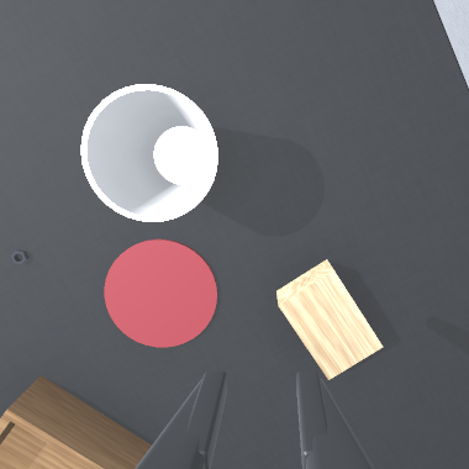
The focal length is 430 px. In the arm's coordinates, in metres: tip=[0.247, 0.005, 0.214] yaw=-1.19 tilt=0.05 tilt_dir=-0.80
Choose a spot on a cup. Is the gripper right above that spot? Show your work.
Cup: at (149, 153)
Going straight down, the gripper lands at: (260, 248)
Offset right in the picture ~ -0.078 m
Offset up in the picture ~ 0.072 m
Picture right, in the arm's axes = (cos(yaw), sin(yaw)) = (cos(-1.19), sin(-1.19)) = (0.372, -0.928)
Picture up, in the arm's axes = (-sin(yaw), cos(yaw)) = (0.928, 0.372)
Move = offset right * picture right + offset up * picture up = -0.078 * (0.372, -0.928) + 0.072 * (0.928, 0.372) = (0.038, 0.099) m
Target = tip + move = (0.247, 0.005) + (0.038, 0.099) = (0.285, 0.104) m
Distance to move = sqrt(0.038**2 + 0.099**2) = 0.106 m
Lined up (within 0.02 m)? 0.106 >= 0.02, so no
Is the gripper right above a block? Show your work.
Block: at (327, 320)
Going straight down, the gripper lands at: (260, 248)
Offset right in the picture ~ 0.046 m
Offset up in the picture ~ -0.046 m
Picture right, in the arm's axes = (cos(yaw), sin(yaw)) = (cos(-1.19), sin(-1.19)) = (0.372, -0.928)
Picture up, in the arm's axes = (-sin(yaw), cos(yaw)) = (0.928, 0.372)
Move = offset right * picture right + offset up * picture up = 0.046 * (0.372, -0.928) + (-0.046) * (0.928, 0.372) = (-0.026, -0.060) m
Target = tip + move = (0.247, 0.005) + (-0.026, -0.060) = (0.221, -0.055) m
Distance to move = sqrt((-0.026)**2 + (-0.060)**2) = 0.065 m
Lined up (within 0.02 m)? 0.065 >= 0.02, so no
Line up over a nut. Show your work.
Nut: at (16, 257)
Going straight down, the gripper lands at: (260, 248)
Offset right in the picture ~ -0.183 m
Offset up in the picture ~ -0.003 m
Picture right, in the arm's axes = (cos(yaw), sin(yaw)) = (cos(-1.19), sin(-1.19)) = (0.372, -0.928)
Picture up, in the arm's axes = (-sin(yaw), cos(yaw)) = (0.928, 0.372)
Move = offset right * picture right + offset up * picture up = -0.183 * (0.372, -0.928) + (-0.003) * (0.928, 0.372) = (-0.071, 0.169) m
Target = tip + move = (0.247, 0.005) + (-0.071, 0.169) = (0.176, 0.174) m
Distance to move = sqrt((-0.071)**2 + 0.169**2) = 0.183 m
Lined up to begin with (within 0.02 m)? 0.183 >= 0.02, so no
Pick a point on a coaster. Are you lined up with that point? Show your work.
Coaster: at (161, 293)
Going straight down, the gripper lands at: (260, 248)
Offset right in the picture ~ -0.077 m
Offset up in the picture ~ -0.033 m
Picture right, in the arm's axes = (cos(yaw), sin(yaw)) = (cos(-1.19), sin(-1.19)) = (0.372, -0.928)
Picture up, in the arm's axes = (-sin(yaw), cos(yaw)) = (0.928, 0.372)
Move = offset right * picture right + offset up * picture up = -0.077 * (0.372, -0.928) + (-0.033) * (0.928, 0.372) = (-0.059, 0.059) m
Target = tip + move = (0.247, 0.005) + (-0.059, 0.059) = (0.188, 0.064) m
Distance to move = sqrt((-0.059)**2 + 0.059**2) = 0.083 m
Lined up (within 0.02 m)? 0.083 >= 0.02, so no
